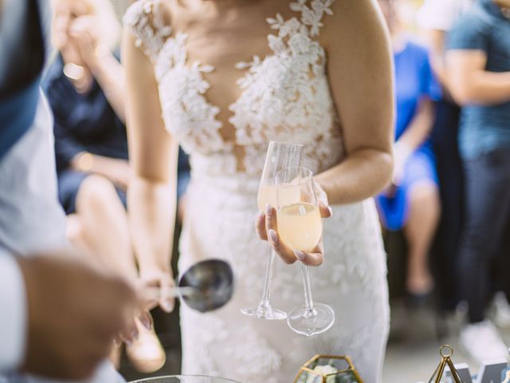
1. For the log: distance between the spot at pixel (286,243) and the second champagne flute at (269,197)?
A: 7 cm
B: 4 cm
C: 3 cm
A
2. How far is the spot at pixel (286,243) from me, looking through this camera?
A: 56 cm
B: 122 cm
B
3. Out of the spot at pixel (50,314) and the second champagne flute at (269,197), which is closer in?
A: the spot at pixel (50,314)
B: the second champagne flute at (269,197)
A
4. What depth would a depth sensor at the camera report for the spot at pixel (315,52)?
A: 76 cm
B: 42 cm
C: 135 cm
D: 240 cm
C
